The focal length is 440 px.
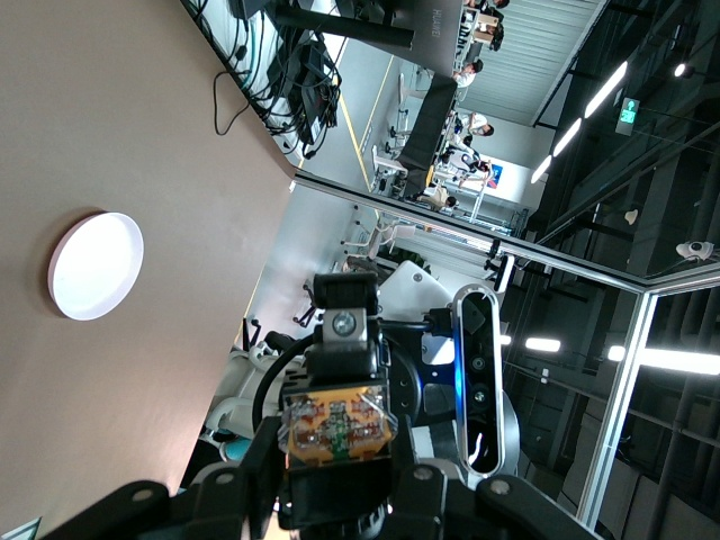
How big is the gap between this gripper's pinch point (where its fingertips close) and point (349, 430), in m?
0.029

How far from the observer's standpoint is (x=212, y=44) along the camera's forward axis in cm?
83.3

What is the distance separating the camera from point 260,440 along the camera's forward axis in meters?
0.141

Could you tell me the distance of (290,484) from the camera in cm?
13.5

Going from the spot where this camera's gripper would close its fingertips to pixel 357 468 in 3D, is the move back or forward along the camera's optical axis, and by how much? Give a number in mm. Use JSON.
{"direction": "back", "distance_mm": 27}

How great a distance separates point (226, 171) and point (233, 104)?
6.02 inches

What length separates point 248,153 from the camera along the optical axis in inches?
43.22

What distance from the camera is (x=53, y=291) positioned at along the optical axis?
630 millimetres

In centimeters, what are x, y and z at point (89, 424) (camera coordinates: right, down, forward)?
(-51.2, 28.0, 80.7)

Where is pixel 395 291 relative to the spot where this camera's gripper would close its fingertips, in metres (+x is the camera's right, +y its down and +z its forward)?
(0.031, -0.051, 0.125)

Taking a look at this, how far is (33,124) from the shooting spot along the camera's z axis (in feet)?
1.773

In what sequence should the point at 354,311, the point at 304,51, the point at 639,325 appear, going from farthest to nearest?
the point at 639,325
the point at 304,51
the point at 354,311

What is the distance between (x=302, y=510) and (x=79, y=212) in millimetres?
673

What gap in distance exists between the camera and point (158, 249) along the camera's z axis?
0.858 m

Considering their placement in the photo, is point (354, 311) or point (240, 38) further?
point (240, 38)

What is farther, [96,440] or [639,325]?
[639,325]

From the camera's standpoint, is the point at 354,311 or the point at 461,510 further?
the point at 354,311

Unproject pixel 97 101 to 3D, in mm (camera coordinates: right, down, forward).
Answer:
(-383, -249, 621)

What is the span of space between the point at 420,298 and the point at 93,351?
0.711 meters

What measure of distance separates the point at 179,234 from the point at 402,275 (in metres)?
0.745

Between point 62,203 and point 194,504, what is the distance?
2.145 feet

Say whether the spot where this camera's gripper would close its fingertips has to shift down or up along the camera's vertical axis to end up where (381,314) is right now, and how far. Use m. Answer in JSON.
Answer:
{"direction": "up", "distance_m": 0.037}

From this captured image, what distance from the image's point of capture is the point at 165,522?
107 millimetres

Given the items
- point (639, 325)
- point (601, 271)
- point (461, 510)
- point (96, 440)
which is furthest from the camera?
point (639, 325)

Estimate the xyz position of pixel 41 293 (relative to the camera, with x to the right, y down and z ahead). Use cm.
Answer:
(-46.4, 2.6, 62.1)

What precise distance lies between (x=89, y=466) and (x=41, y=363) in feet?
0.999

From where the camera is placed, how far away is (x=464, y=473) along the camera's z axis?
0.720 ft
